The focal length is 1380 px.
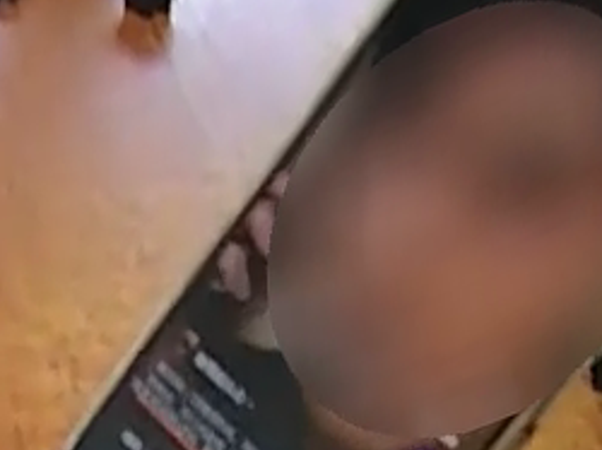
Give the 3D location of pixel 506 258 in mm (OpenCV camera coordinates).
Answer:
(41, 7, 278)

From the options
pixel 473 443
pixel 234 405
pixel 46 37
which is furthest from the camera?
pixel 46 37

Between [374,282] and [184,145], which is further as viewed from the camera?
[184,145]

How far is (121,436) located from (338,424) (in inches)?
2.06

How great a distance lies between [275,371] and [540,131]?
0.074 meters

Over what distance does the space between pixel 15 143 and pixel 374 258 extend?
371mm

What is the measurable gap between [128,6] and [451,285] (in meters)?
0.364

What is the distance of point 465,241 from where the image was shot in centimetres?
28.2

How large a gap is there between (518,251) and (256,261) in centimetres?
5.8

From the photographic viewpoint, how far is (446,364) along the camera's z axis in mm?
280

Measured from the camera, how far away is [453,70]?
0.937ft

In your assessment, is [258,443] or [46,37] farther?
[46,37]

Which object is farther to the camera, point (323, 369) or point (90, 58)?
point (90, 58)

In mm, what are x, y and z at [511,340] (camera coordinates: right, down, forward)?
(41, 23, 275)

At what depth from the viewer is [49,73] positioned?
619 millimetres

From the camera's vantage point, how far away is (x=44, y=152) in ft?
2.065

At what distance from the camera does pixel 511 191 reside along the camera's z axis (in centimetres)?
27.9

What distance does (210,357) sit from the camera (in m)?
0.298

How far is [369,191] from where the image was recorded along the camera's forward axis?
0.292 meters

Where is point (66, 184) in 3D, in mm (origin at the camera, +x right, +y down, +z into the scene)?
(-109, -19, 635)

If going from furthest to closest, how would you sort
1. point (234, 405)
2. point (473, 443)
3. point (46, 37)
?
point (46, 37) → point (234, 405) → point (473, 443)

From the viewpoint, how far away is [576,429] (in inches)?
16.21

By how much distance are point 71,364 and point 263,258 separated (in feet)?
0.408
